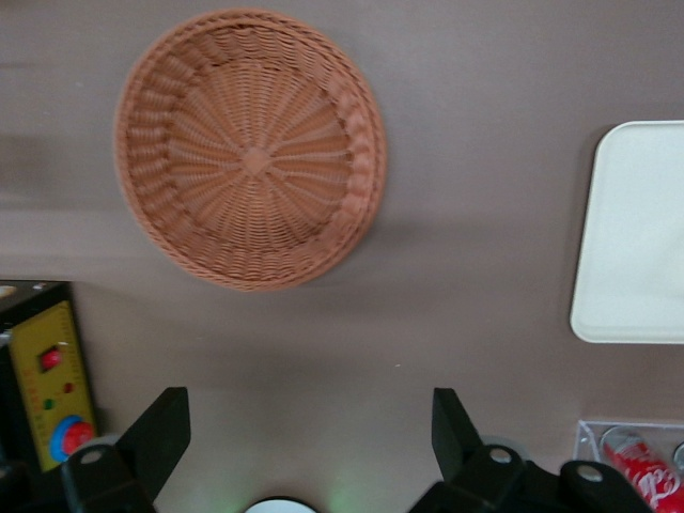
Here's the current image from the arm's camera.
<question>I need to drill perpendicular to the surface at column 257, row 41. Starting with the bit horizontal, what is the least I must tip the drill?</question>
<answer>35°</answer>
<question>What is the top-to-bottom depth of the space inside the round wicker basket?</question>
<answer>5 cm</answer>
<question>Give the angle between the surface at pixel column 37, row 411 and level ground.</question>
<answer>89°</answer>
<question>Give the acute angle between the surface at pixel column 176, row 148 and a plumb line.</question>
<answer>78°</answer>
